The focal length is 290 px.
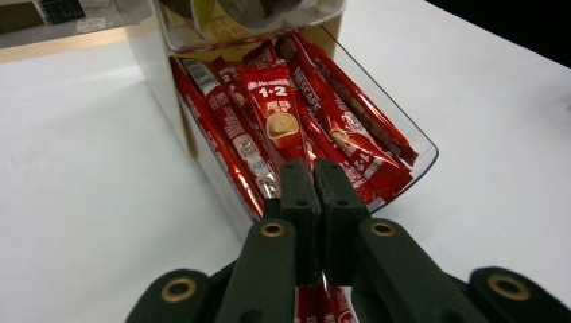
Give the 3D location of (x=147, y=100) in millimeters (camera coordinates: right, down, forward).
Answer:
(-136, -61, 287)

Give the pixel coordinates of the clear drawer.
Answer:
[410, 139]

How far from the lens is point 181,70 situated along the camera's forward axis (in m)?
0.186

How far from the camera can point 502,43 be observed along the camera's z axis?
0.413 metres

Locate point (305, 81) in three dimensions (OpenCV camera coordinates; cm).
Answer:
(1.4, -5.7, 20.6)

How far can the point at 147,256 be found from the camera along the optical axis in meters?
0.186

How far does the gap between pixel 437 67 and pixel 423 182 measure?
0.193 meters

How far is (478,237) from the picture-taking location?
209 mm

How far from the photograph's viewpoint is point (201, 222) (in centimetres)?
20.4

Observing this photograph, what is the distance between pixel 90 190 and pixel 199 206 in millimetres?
83

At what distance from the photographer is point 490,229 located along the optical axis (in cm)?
21.4

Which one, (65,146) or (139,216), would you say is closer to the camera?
(139,216)

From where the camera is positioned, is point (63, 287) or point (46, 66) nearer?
point (63, 287)

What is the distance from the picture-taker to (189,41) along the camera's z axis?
0.503ft

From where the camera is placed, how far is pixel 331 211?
0.077 meters

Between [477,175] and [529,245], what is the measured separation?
6.4cm

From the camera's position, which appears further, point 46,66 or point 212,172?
point 46,66

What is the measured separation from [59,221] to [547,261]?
13.24 inches
